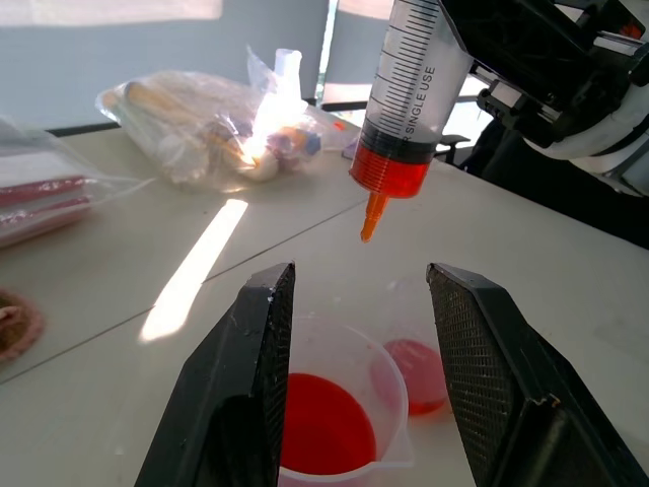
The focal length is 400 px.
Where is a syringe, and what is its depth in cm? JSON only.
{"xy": [424, 66], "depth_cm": 15.9}
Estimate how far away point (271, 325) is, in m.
0.072
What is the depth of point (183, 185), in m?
0.528
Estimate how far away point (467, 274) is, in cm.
9.1
